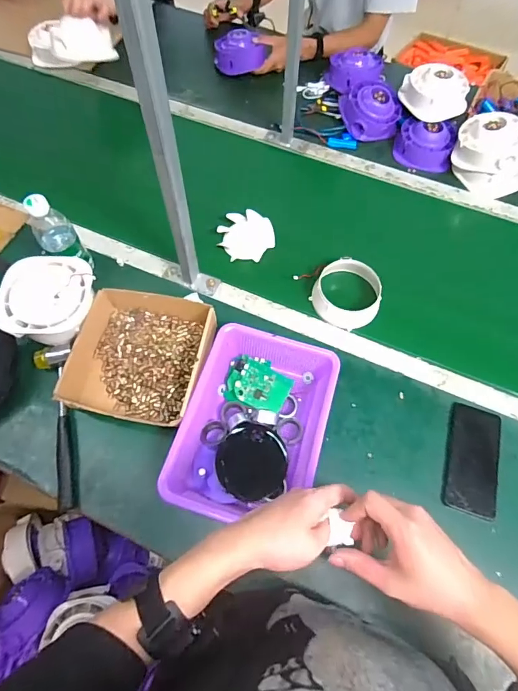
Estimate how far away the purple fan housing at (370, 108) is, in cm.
97.3
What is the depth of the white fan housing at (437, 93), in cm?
93.7
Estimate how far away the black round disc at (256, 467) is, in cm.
59.3
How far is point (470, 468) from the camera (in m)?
0.634
